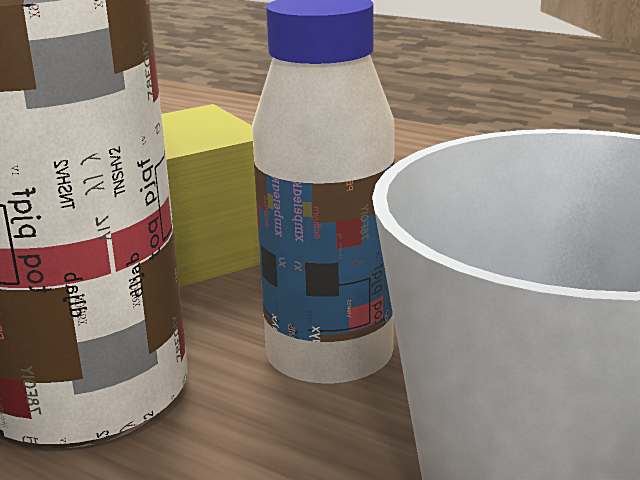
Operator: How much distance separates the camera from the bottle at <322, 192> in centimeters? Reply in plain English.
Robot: It's 26.6 cm away.
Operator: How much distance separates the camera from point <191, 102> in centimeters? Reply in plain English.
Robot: It's 57.0 cm away.
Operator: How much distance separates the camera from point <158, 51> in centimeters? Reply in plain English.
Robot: It's 446.1 cm away.
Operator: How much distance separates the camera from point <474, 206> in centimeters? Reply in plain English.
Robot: It's 24.1 cm away.
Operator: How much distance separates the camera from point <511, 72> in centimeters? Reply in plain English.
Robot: It's 395.4 cm away.
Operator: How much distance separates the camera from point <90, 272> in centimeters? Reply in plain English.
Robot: It's 24.2 cm away.
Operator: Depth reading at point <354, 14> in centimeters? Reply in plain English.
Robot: Maybe 25.4 cm.
